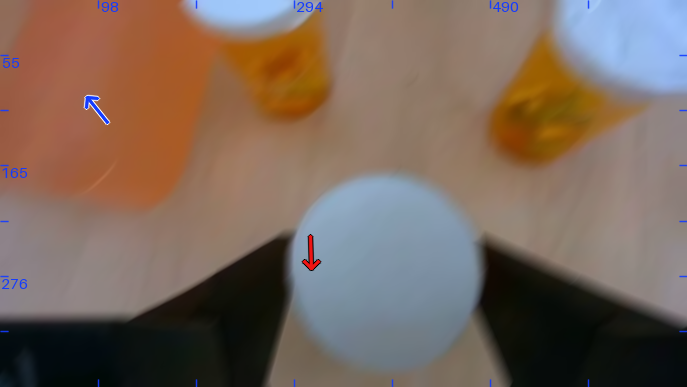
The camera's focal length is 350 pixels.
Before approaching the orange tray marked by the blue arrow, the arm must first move 5.5 inches to the left and 1.7 inches up.
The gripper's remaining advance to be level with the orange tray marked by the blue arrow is 3.2 inches.
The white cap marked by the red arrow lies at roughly 3.0 inches from the camera.
